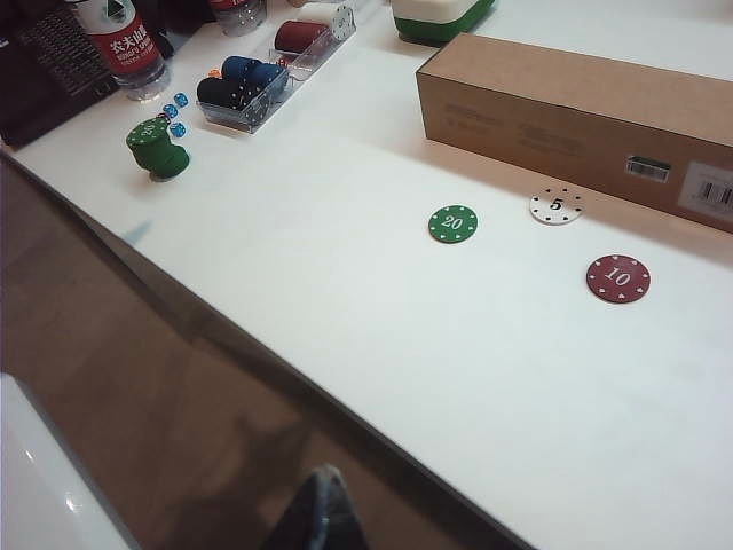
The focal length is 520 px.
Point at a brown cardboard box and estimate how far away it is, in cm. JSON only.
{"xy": [573, 109], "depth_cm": 36.4}
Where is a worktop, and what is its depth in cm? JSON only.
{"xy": [378, 311], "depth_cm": 38.0}
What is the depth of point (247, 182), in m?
0.509
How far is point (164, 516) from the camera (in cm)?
105.7
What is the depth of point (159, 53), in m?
0.651
